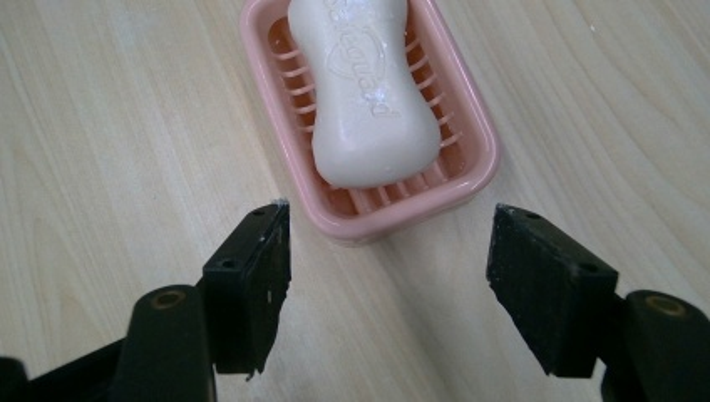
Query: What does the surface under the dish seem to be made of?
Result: Wood or wood-look laminate
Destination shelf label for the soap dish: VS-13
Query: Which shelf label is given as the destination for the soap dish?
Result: The soap dish should go to the shelf labelled VS-13.
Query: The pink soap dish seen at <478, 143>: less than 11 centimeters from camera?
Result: no
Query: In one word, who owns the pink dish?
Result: Unknown
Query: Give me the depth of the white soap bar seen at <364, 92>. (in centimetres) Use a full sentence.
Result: The scene depth at the white soap bar seen at <364, 92> is 13.2 centimeters.
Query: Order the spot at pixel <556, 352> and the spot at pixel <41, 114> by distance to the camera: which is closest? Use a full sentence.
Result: The nearer to the camera, of the spot at pixel <556, 352> and the spot at pixel <41, 114>, is the spot at pixel <556, 352>.
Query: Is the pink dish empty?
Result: No, there is a white bar of soap in it.
